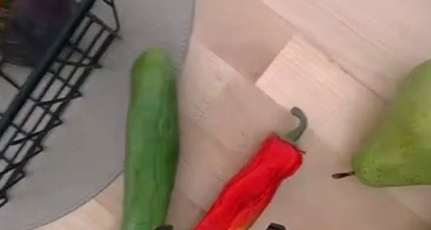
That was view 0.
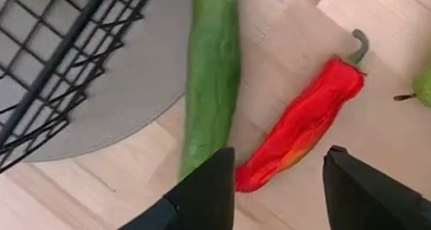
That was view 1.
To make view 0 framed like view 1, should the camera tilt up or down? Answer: down
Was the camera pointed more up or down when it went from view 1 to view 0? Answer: up
